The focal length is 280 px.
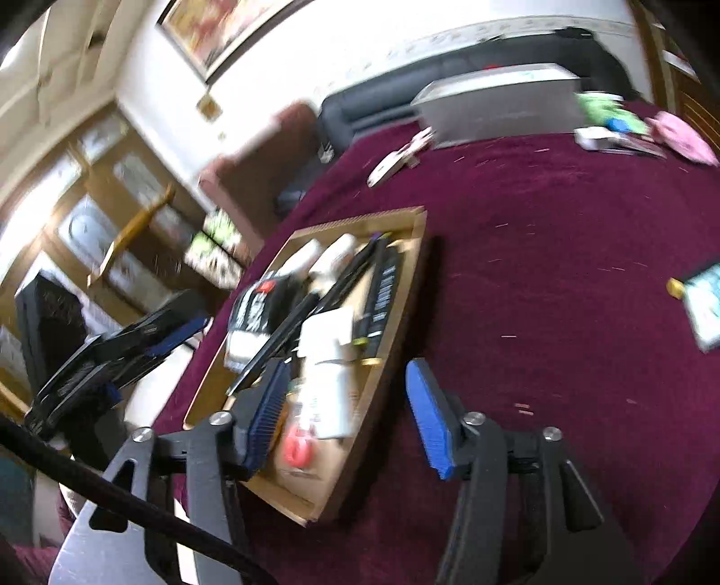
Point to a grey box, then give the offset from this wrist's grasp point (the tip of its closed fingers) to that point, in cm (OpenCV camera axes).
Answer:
[500,108], offset (23.6, -32.4, 17.6)

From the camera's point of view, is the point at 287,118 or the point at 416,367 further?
the point at 287,118

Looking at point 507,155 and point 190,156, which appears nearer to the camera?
point 507,155

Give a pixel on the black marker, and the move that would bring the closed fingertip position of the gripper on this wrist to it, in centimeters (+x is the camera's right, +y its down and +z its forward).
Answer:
(279,335), offset (-6.4, 0.1, 12.8)

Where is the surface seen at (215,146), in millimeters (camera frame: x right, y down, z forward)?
(-1247, -1426, 2163)

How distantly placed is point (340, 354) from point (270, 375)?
9.5 centimetres

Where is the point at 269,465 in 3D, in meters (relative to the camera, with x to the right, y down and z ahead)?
(-0.065, 0.145, 0.199)

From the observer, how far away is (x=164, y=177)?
95.98 inches

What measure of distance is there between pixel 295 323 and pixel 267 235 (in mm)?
1249

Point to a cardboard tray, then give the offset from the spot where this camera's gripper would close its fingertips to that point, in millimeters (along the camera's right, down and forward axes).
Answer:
[407,288], offset (47, -42, 84)

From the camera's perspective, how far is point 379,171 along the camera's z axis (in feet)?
1.423

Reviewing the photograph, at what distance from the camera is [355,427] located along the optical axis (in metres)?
0.157

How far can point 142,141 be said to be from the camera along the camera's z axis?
2120mm

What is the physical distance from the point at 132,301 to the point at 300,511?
0.840 m

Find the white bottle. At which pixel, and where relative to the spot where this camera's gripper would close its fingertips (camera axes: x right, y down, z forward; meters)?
(326, 396), offset (-0.014, 0.031, 0.048)

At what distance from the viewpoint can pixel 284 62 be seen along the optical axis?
133.8cm

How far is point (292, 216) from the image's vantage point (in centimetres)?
48.8

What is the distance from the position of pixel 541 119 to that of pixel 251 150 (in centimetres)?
133.1

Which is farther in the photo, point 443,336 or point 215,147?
point 215,147

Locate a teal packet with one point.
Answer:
(707, 306)

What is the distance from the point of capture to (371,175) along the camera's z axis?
44.7cm

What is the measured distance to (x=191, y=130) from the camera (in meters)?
2.057
